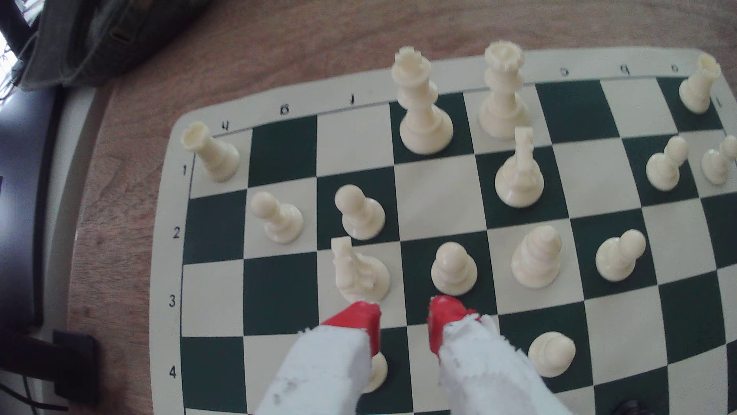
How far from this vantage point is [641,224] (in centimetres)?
18.4

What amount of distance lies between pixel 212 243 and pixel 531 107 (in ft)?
0.554

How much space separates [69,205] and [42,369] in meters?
0.137

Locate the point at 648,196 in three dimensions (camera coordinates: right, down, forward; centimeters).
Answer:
(12.0, -0.9, 18.7)

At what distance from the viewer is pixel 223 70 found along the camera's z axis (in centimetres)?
26.6

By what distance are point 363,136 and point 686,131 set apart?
0.557ft

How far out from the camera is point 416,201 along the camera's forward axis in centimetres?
20.8

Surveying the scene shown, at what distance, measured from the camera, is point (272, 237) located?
0.210 metres

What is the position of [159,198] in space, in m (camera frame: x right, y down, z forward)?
(-0.127, -0.010, 0.238)

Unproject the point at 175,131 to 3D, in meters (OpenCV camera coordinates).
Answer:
(-0.127, -0.051, 0.255)

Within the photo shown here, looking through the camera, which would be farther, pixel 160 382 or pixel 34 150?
pixel 34 150

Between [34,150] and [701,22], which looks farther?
[34,150]

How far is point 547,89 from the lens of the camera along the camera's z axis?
21.8 centimetres

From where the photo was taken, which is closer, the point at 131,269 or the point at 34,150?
the point at 131,269

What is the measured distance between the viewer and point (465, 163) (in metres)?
0.211

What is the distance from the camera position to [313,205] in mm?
217

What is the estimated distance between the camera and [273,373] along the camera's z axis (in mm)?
191

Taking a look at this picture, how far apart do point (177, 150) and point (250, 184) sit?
61mm

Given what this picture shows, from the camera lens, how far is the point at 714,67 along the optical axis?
170mm

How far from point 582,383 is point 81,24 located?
0.506 m

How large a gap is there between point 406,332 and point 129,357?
0.491 feet
